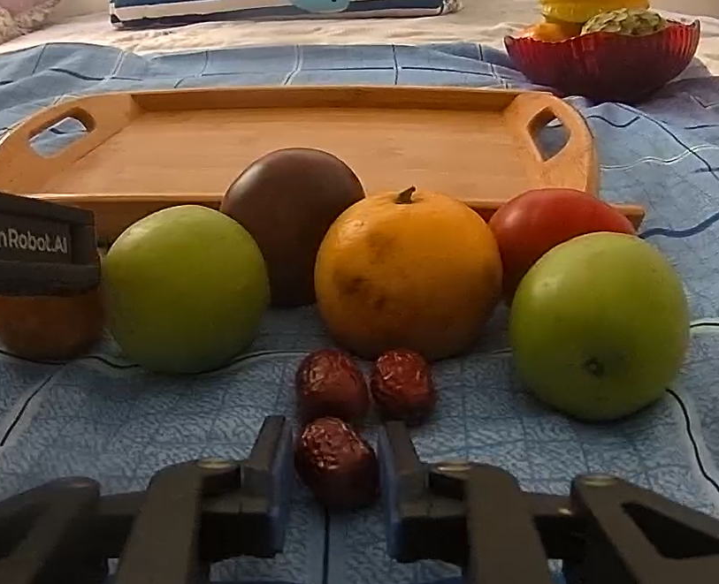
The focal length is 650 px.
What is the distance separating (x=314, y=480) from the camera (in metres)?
0.15

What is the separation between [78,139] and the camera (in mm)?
479

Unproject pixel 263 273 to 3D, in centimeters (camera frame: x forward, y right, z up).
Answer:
(22.7, -3.3, 0.6)

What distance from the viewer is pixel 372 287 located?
21.1 cm

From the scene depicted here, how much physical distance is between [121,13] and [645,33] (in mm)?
1088

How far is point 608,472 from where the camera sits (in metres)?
0.17

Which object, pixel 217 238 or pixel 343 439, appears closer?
pixel 343 439

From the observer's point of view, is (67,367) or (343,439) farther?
(67,367)

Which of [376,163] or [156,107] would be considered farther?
[156,107]

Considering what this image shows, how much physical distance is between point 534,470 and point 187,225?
0.452ft

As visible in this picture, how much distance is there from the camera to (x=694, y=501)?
0.15m

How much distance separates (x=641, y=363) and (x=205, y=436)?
0.425 feet

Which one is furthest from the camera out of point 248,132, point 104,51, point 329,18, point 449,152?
point 329,18

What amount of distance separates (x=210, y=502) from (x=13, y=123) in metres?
0.55

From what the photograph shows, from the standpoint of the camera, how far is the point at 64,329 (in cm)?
21.9

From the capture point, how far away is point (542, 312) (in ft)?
0.62

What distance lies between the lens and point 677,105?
1.888ft

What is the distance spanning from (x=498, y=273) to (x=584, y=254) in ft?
0.13

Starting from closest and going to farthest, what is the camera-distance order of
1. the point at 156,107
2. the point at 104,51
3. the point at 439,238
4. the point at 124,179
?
the point at 439,238
the point at 124,179
the point at 156,107
the point at 104,51

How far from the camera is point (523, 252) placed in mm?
235

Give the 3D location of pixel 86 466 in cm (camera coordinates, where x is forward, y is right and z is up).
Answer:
(17.7, -8.0, -5.2)

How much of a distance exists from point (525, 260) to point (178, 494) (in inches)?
6.94

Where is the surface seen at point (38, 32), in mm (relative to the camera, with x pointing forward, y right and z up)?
(1523, -858, 695)
